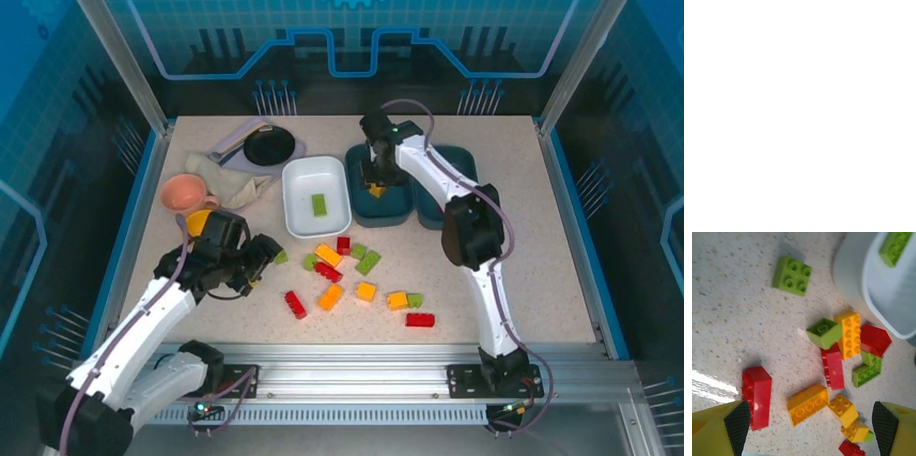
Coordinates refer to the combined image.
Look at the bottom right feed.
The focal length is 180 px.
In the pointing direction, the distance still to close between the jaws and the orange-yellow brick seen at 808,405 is 4.5 inches.
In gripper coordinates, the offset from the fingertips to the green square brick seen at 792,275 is 0.8 inches left, 2.0 inches up and 4.8 inches forward.
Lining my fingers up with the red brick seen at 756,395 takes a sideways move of 2.2 inches left.
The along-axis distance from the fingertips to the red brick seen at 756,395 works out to 2.9 inches.
